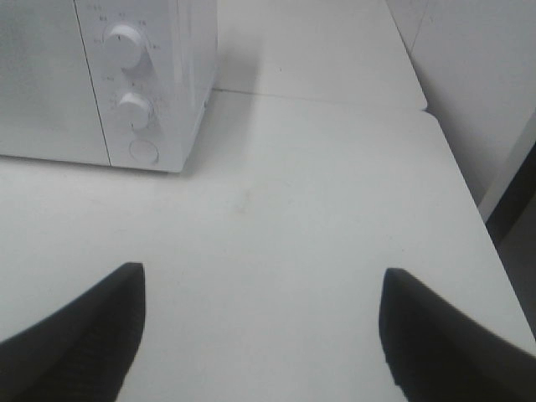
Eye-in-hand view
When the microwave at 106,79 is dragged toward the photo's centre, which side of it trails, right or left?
left

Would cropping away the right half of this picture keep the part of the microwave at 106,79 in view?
yes

